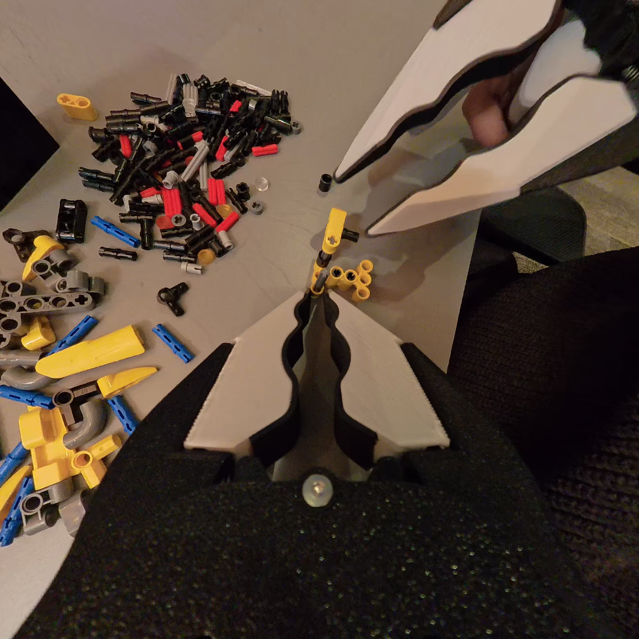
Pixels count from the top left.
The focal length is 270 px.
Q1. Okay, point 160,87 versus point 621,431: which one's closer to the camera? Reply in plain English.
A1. Of point 160,87 and point 621,431, the lower depth value goes to point 621,431.

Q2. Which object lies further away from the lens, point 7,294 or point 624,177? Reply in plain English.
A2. Between point 7,294 and point 624,177, the more distant from the lens is point 624,177.

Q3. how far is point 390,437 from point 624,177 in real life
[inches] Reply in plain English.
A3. The distance from point 624,177 to point 390,437 is 85.1 inches.

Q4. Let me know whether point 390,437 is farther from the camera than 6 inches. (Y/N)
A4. N

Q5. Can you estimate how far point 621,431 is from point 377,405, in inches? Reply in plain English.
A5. As the crow flies, point 377,405 to point 621,431 is 5.2 inches.

